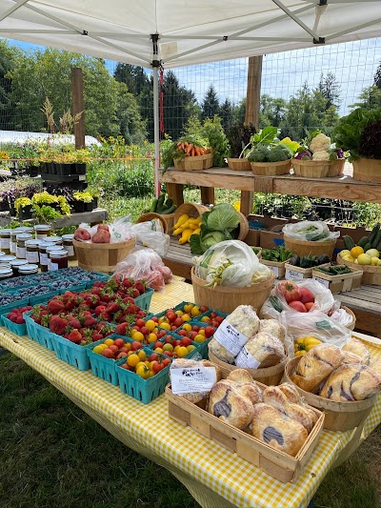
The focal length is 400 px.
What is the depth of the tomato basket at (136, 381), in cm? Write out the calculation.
Endpoints: (145, 347), (145, 404)
Physical span: about 20.4 cm
Span in the image = 404 - 347 = 57 px
Distance from the camera = focal length * physical span / span in the image = 400 * 20.4 / 57 = 143.2 cm
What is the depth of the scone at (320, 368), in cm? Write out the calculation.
Endpoints: (335, 345), (298, 387)
Physical span: about 18.5 cm
Span in the image = sqrt((335 - 298)^2 + (387 - 345)^2) = 56 px
Distance from the camera = focal length * physical span / span in the image = 400 * 18.5 / 56 = 132.1 cm
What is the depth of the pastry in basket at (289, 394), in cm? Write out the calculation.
Endpoints: (283, 382), (298, 403)
Physical span: about 8.1 cm
Span in the image = sqrt((298 - 283)^2 + (403 - 382)^2) = 26 px
Distance from the camera = focal length * physical span / span in the image = 400 * 8.1 / 26 = 124.6 cm
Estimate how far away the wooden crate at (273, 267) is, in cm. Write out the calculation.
Endpoints: (261, 262), (285, 262)
Physical span: about 16.8 cm
Span in the image = 285 - 261 = 24 px
Distance from the camera = focal length * physical span / span in the image = 400 * 16.8 / 24 = 280.0 cm
